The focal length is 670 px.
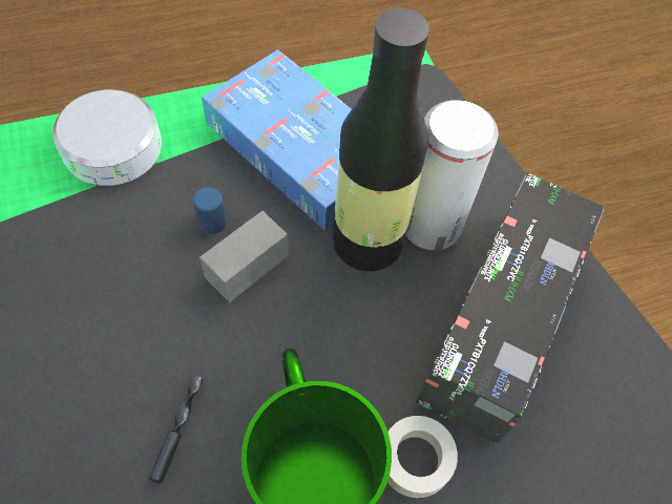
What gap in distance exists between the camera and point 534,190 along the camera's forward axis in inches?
20.43

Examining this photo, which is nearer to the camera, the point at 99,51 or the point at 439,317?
the point at 439,317

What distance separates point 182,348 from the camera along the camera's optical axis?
1.696 feet

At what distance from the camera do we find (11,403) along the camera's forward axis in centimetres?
49.1

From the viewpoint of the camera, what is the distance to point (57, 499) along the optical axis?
1.509 feet

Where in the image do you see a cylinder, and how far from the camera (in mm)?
[209,210], 536 mm

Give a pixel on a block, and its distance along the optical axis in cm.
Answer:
(245, 255), 51.8 cm

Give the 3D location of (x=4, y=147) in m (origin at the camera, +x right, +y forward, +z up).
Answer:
(-0.292, 0.605, 0.092)

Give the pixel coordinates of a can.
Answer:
[107,138]

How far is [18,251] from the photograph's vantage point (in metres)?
0.553

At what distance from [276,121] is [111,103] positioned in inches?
5.63

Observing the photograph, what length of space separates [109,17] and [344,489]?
141.1 cm

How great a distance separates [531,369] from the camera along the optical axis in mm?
445

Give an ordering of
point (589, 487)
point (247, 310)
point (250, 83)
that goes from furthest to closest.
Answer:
point (250, 83) → point (247, 310) → point (589, 487)

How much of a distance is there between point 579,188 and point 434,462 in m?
1.040

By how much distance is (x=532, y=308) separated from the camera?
0.468 m

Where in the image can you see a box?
(284, 130)

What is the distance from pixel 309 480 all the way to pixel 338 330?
0.383 ft

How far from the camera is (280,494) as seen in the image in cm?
46.3

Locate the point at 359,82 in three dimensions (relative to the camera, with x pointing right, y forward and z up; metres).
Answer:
(0.024, 0.663, 0.167)

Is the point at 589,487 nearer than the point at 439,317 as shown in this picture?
Yes
